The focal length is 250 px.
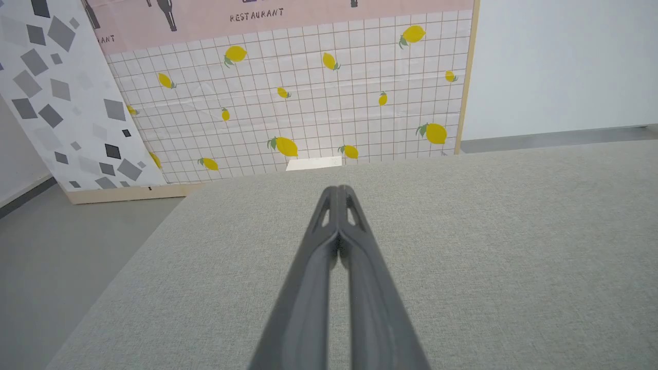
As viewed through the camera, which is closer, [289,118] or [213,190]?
[213,190]

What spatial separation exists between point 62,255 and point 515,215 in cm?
142.2

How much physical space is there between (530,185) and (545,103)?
3.322ft

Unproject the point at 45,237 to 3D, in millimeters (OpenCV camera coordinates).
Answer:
(-1227, 272, 1031)

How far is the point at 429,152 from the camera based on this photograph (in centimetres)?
99.2

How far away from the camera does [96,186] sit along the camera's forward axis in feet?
3.730

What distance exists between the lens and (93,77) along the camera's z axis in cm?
87.9

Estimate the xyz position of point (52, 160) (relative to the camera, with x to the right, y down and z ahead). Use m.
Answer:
(-1.220, -0.068, 1.060)

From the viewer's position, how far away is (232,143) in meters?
1.008

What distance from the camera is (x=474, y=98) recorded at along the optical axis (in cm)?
106.1

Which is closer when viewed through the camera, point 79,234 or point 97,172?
point 79,234

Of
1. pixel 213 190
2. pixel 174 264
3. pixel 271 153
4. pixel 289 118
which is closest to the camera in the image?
pixel 174 264

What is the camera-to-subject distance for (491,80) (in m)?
1.024

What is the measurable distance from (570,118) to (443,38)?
0.811 metres

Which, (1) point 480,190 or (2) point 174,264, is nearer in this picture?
(2) point 174,264

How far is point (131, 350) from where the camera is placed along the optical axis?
239 mm

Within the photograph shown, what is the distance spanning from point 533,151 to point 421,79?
49.4 centimetres

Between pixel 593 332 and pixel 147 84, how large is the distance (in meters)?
1.211

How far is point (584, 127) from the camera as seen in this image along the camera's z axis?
1117 mm

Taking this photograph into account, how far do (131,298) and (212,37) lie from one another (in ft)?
2.644

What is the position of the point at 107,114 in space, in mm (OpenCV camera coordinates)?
(-855, -238, 951)

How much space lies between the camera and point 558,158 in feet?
1.411

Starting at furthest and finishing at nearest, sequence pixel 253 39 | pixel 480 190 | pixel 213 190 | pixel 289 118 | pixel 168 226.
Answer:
pixel 289 118 → pixel 253 39 → pixel 213 190 → pixel 168 226 → pixel 480 190
